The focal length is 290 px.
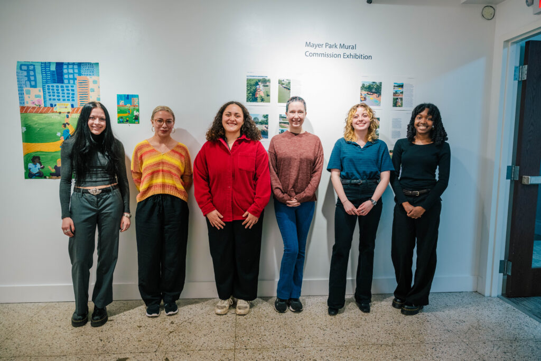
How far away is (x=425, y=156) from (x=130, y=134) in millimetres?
2562

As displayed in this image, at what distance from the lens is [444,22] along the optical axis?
275cm

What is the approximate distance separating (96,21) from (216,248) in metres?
2.22

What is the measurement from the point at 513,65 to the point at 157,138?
3296mm

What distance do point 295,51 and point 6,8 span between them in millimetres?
2469

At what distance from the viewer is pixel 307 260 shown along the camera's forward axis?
2846 millimetres

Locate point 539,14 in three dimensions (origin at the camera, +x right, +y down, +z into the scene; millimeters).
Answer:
(2227, -1375, 2420)

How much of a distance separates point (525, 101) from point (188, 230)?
3.35m

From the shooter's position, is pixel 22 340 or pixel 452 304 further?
pixel 452 304

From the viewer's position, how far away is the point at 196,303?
2.68m

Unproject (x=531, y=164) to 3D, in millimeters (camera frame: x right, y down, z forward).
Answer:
(2461, -154, 2750)

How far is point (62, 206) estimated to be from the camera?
2.26 m

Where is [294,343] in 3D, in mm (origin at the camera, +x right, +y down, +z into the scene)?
(175, 1182, 2121)

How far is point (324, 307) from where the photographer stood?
2.61 meters

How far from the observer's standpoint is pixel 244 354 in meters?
2.01

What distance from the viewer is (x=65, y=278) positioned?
2707 mm

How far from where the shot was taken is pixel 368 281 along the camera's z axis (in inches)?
101

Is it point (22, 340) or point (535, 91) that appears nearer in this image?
point (22, 340)

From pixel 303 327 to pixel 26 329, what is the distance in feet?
7.12

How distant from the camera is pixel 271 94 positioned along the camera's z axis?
8.74 feet

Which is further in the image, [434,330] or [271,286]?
[271,286]
